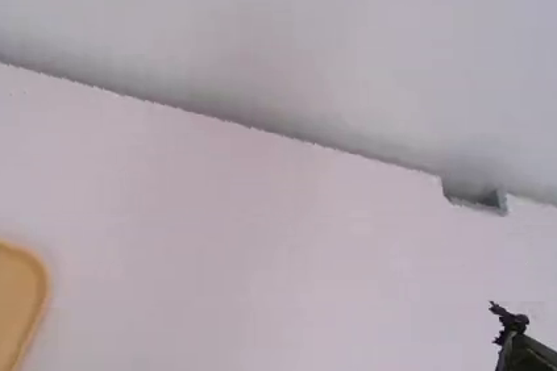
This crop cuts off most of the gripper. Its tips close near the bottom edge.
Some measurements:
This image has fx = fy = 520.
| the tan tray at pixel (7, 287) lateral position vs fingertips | 6 inches to the left |
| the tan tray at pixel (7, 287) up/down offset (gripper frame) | 5 inches down |
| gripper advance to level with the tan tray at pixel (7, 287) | 8 inches |
